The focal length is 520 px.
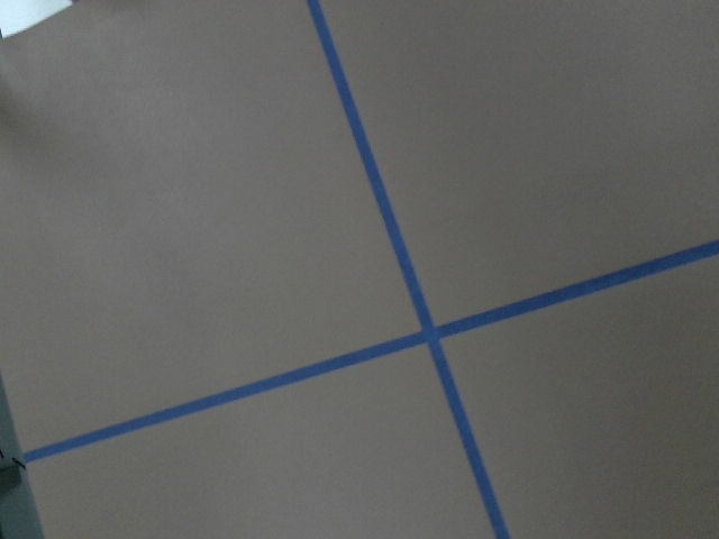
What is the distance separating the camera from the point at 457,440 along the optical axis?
390 mm

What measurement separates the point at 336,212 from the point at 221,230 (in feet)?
0.335

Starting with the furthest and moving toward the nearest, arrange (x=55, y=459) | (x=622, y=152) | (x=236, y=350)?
1. (x=55, y=459)
2. (x=236, y=350)
3. (x=622, y=152)

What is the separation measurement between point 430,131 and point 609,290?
0.577ft

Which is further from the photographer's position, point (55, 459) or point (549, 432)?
point (55, 459)

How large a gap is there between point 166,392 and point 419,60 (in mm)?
346

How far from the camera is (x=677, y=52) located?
0.366 meters

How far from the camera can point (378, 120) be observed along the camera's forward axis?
1.366 ft

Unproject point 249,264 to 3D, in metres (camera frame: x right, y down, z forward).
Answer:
(-0.092, -0.007, 0.437)

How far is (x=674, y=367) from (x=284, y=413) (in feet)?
0.948

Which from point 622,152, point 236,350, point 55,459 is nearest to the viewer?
point 622,152

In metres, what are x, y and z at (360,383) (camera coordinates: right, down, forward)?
(0.000, 0.087, 0.410)

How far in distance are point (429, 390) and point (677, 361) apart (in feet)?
0.565

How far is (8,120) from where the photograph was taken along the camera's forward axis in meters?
0.505

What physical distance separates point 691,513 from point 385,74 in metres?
0.386

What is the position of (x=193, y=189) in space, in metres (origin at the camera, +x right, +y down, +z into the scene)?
(-0.144, -0.072, 0.453)

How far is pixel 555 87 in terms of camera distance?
38.5 centimetres

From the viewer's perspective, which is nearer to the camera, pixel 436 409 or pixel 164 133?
pixel 436 409

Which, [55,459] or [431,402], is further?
[55,459]

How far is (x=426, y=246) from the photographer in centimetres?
40.2

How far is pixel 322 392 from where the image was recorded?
41.6 cm

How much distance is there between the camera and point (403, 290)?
405 mm

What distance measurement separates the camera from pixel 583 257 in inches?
14.78
